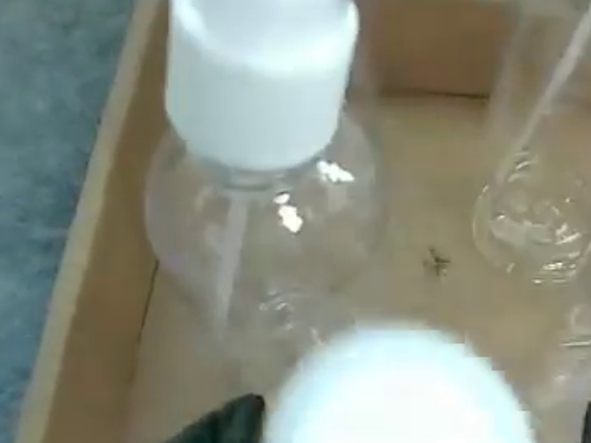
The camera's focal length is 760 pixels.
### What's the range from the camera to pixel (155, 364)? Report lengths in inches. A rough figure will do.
From the viewpoint of this photo, pixel (155, 364) is 8 inches away.

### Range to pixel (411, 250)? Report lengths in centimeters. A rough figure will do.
Pixel (411, 250) is at a depth of 21 centimeters.

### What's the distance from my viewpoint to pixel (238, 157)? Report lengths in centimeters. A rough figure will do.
Pixel (238, 157) has a depth from the camera of 10 centimeters.

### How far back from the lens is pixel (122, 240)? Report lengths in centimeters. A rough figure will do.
Pixel (122, 240) is at a depth of 19 centimeters.

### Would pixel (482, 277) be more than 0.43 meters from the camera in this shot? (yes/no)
no

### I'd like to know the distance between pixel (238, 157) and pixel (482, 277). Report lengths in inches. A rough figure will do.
Straight-line distance, pixel (238, 157) to pixel (482, 277): 5 inches.

